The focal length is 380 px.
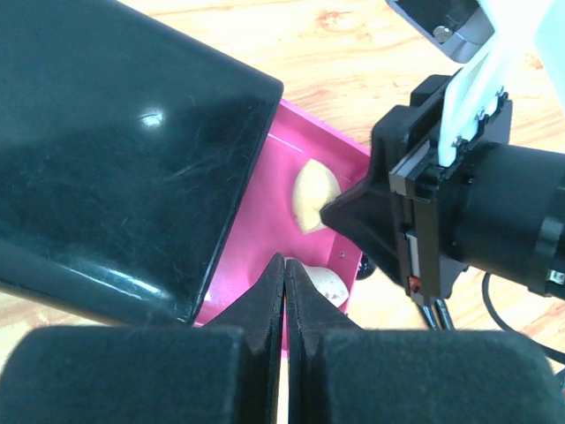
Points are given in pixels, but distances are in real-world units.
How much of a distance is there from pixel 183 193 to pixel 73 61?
99mm

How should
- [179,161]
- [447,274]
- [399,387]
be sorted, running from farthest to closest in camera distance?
[179,161], [447,274], [399,387]

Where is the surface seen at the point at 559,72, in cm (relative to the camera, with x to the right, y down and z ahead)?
(48.0, -24.1, 64.5)

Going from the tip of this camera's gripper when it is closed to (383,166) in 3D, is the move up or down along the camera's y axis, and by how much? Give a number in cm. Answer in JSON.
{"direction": "up", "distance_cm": 4.0}

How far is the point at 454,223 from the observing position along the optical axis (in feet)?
0.511

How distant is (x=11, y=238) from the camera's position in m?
0.195

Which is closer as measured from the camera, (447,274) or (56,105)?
(447,274)

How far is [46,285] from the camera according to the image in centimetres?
20.0

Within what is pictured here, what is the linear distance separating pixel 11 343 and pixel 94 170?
23.1 cm

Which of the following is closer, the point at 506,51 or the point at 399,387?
the point at 399,387

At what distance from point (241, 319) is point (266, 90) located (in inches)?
7.95

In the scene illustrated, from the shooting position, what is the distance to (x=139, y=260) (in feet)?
0.686

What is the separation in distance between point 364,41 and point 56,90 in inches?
16.66

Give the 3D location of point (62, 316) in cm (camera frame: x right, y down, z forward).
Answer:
(-20.3, 9.6, 35.1)

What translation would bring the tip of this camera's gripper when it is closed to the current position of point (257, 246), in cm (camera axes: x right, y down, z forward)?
(-2.1, 0.6, 14.0)

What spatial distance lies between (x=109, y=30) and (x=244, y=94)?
8.9cm

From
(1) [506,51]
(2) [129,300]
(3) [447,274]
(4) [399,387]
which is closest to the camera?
(4) [399,387]

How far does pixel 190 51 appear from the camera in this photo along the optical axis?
0.804ft

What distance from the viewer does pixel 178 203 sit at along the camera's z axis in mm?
221

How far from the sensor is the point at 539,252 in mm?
134

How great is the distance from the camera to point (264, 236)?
292mm

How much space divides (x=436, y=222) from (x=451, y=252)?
1.02 inches

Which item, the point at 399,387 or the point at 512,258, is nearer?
the point at 399,387

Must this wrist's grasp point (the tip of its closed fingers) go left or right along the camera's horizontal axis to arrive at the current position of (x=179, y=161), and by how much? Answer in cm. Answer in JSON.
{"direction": "left", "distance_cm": 6.3}

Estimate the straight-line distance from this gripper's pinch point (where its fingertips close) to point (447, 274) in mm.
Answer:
77

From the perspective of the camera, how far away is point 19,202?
0.199 m

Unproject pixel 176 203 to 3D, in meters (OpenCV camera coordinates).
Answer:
(-0.061, -0.005, 0.221)
